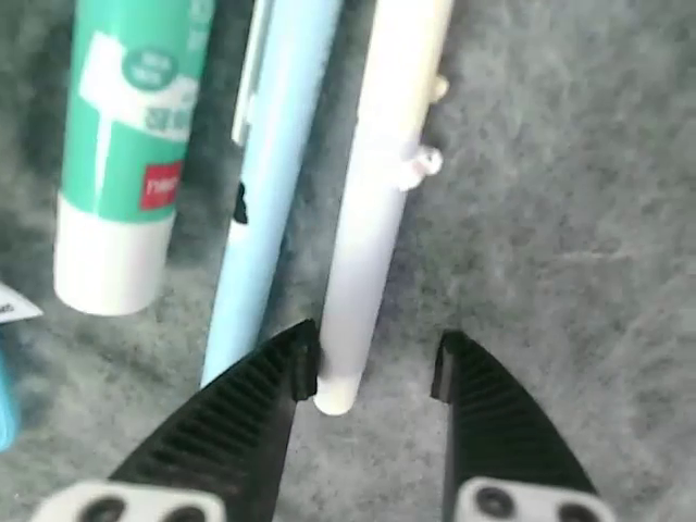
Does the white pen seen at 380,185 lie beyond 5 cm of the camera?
Yes
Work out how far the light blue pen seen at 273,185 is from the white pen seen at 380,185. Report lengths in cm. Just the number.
2.0
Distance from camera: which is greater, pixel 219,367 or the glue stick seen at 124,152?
pixel 219,367
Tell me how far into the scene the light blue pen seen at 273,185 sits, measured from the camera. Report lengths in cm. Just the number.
9.1
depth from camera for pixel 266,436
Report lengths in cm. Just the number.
9.1
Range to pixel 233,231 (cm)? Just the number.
9.8
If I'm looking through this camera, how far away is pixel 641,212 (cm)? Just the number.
10.1
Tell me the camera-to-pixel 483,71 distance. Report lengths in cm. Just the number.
9.0
